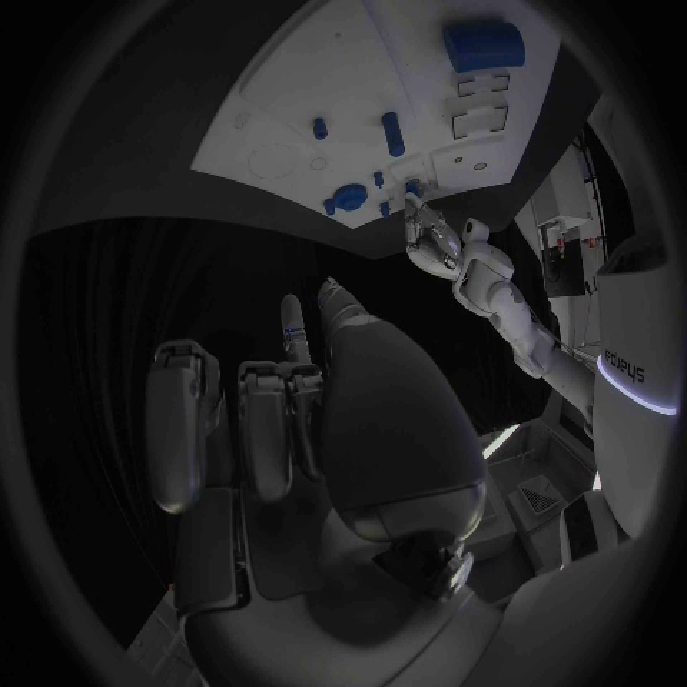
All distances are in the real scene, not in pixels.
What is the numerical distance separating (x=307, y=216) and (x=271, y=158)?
0.196 metres

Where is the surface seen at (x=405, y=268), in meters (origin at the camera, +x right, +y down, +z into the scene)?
(0.384, -0.340, 1.022)

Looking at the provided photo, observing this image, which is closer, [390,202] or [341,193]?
[341,193]

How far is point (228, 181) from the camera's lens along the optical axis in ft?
0.680

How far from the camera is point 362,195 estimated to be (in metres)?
0.297

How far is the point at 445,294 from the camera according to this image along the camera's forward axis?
99.6 centimetres

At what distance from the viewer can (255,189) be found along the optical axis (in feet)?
0.813

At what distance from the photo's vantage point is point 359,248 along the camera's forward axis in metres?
0.684

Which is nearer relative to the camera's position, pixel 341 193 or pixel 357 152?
pixel 357 152

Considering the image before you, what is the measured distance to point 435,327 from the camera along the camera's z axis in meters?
1.033

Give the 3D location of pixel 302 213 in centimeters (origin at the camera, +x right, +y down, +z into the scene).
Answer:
(-7.5, -21.7, 36.5)

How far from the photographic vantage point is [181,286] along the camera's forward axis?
0.576 m

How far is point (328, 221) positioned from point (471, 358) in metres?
1.074

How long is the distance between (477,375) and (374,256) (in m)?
0.877

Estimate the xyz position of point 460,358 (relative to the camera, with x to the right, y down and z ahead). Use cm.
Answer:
(73.9, 7.5, 102.8)

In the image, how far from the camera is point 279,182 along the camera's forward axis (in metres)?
0.241

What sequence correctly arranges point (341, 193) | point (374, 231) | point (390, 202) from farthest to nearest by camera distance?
point (374, 231), point (390, 202), point (341, 193)

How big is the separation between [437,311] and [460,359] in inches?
11.19

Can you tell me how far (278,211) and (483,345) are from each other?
4.025ft

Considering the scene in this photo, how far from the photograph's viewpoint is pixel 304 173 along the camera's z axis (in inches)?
9.29

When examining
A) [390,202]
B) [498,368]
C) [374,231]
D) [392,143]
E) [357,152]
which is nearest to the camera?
[392,143]

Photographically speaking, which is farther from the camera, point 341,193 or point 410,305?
point 410,305

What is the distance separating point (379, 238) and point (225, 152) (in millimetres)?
529
